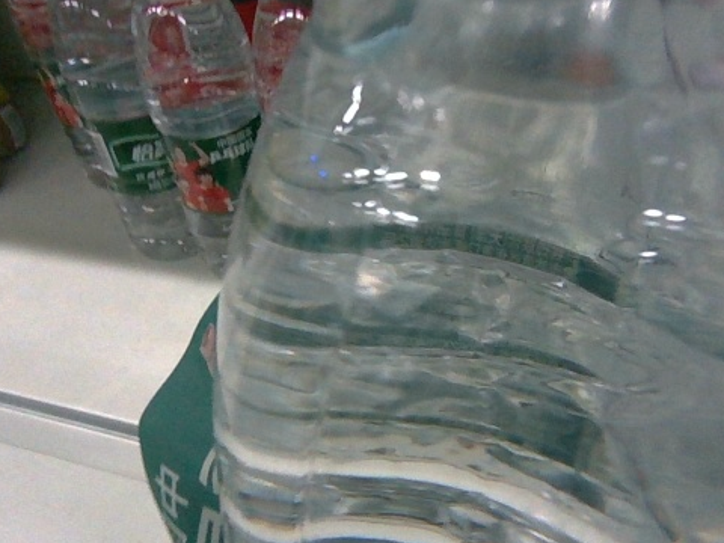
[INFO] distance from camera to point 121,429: 34.2 centimeters
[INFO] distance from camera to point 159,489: 8.9 centimeters
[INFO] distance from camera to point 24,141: 56.2 centimeters
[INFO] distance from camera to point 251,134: 33.9 centimeters
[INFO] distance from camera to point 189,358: 10.0 centimeters
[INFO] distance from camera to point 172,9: 29.8 centimeters
